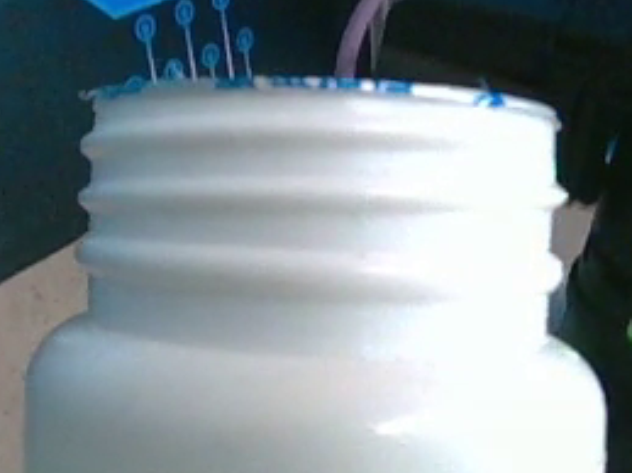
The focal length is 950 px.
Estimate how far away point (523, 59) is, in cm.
26.0
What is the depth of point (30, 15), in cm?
59.0
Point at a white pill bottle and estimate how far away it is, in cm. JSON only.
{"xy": [313, 442], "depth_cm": 5.3}
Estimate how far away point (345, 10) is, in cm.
81.3
